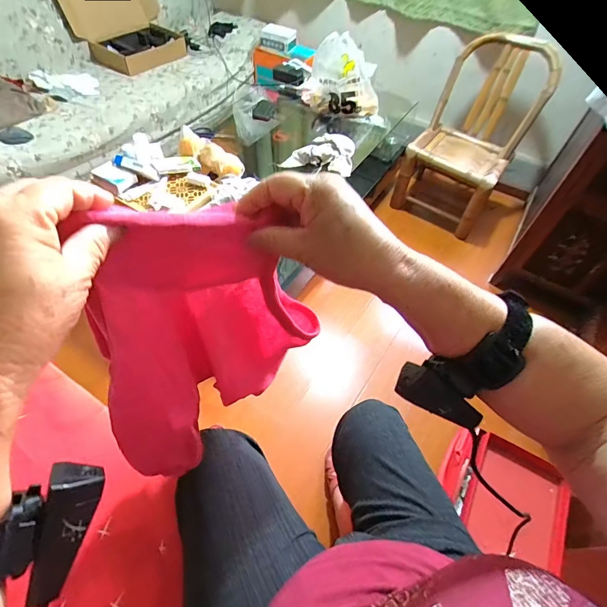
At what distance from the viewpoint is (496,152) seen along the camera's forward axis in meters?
1.608

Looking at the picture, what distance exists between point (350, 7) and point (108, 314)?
2198 millimetres

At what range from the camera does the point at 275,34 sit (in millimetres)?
2010

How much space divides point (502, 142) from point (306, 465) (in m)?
1.695

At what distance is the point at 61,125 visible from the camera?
152.9 centimetres

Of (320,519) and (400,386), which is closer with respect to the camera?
(400,386)

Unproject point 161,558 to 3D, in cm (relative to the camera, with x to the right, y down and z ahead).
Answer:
(-20.9, 37.5, 54.3)

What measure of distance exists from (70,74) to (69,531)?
2.286 m

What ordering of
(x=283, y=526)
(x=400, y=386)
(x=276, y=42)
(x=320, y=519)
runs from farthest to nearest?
(x=276, y=42), (x=320, y=519), (x=283, y=526), (x=400, y=386)

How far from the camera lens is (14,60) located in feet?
5.500

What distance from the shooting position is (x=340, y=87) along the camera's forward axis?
1.395 m

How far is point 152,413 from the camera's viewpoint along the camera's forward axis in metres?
0.371

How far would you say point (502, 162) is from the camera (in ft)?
5.045

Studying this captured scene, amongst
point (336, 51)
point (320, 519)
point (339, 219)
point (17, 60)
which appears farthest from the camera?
point (17, 60)

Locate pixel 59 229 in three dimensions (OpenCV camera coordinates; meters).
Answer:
(-0.154, -0.047, 0.233)

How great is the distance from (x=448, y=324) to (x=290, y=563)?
0.374m

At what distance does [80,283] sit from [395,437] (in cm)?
57.1

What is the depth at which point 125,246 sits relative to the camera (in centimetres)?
26.4

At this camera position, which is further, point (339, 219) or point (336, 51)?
point (336, 51)

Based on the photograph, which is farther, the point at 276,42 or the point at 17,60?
the point at 276,42

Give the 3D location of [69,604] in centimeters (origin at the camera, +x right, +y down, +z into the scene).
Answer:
(-31.9, 41.0, 50.3)

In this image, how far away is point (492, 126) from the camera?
172.8 cm

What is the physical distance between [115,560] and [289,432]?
72.3 centimetres
